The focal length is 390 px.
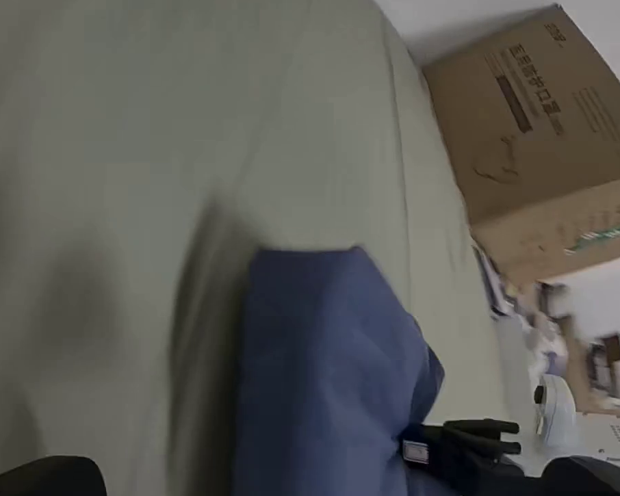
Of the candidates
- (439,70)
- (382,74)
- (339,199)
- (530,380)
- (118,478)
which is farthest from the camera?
(439,70)

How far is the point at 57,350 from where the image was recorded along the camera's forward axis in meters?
0.115

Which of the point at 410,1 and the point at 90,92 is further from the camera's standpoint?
the point at 410,1

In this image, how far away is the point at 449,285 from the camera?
52.7 cm

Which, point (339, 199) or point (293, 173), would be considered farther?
point (339, 199)

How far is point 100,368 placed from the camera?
12.7 centimetres

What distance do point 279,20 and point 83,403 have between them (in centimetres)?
37.5

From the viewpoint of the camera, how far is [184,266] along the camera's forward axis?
17.5cm

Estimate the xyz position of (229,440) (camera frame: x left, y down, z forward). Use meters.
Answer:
(0.038, 0.089, 0.163)

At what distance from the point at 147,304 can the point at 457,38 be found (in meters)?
1.209

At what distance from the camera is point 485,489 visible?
219mm

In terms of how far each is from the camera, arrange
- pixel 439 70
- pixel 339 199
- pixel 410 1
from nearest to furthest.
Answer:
pixel 339 199 < pixel 410 1 < pixel 439 70

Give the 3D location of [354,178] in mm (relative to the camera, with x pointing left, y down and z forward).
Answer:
(-41, -66, 362)

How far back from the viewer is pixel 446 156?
87.4 cm

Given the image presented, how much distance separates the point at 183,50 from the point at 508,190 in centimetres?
79.5

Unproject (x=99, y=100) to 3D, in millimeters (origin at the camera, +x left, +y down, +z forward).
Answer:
(101, -72, 162)

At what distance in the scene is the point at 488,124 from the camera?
90.2cm

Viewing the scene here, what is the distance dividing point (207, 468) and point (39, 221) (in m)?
0.123

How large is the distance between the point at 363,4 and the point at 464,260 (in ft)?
1.958

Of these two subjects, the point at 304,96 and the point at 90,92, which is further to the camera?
the point at 304,96

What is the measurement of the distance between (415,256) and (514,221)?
1.696ft

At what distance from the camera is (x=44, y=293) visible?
11.9 centimetres

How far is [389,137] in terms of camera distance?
1.657ft
